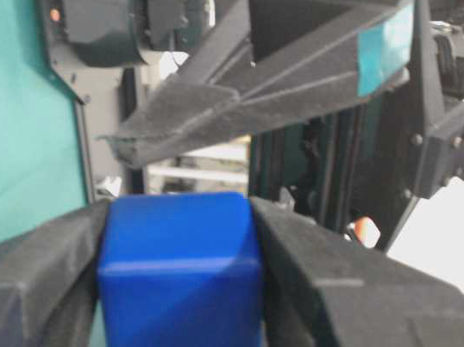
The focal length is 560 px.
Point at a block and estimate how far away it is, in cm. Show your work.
Position in the image: (180, 289)
Opposite edges: (99, 289), (261, 285)
Span in the image = √((261 - 99)² + (289 - 285)²) = 162 px
Real span ≈ 3.7 cm
Distance from the camera = focal length · real span / span in the image = 560 · 3.7 / 162 = 12.8 cm
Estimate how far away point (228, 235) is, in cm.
13.6
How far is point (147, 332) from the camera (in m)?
0.13
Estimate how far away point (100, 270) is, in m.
0.13
